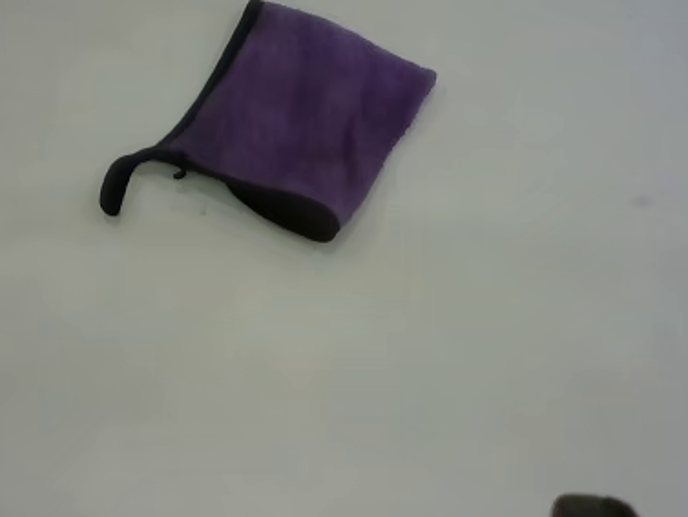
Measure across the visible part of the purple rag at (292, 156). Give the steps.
Actual size: about 10.5 cm
Edges: (197, 97), (363, 200)
Apparent size = sqrt((363 - 197)^2 + (200 - 97)^2) = 195 px
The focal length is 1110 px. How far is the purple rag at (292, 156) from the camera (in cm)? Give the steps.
Distance from the camera = focal length * actual size / apparent size = 1110 * 10.5 / 195 = 59.8 cm
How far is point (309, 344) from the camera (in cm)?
51.8
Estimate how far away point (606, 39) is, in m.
0.614
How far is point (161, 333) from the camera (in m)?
0.519
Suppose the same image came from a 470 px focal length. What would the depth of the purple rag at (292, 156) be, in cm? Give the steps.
Distance from the camera = focal length * actual size / apparent size = 470 * 10.5 / 195 = 25.3 cm
